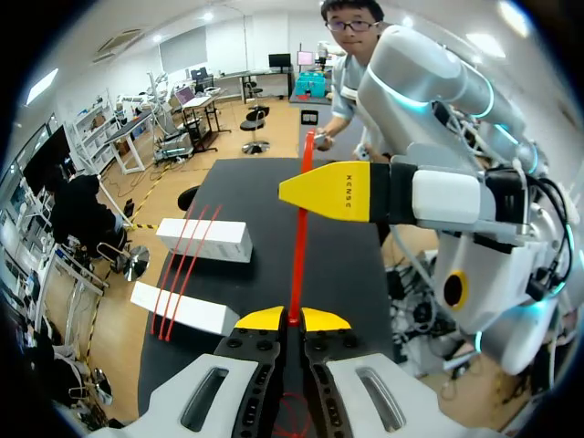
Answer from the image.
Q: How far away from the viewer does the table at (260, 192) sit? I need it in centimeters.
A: Roughly 71.5 centimeters
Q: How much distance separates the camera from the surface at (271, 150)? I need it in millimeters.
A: Roughly 2429 millimeters
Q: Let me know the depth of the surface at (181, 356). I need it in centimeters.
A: Roughly 35.2 centimeters
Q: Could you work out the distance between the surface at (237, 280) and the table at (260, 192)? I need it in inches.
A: Roughly 13.9 inches
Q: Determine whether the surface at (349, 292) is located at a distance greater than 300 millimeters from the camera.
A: Yes
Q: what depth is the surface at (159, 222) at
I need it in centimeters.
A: Roughly 163.6 centimeters
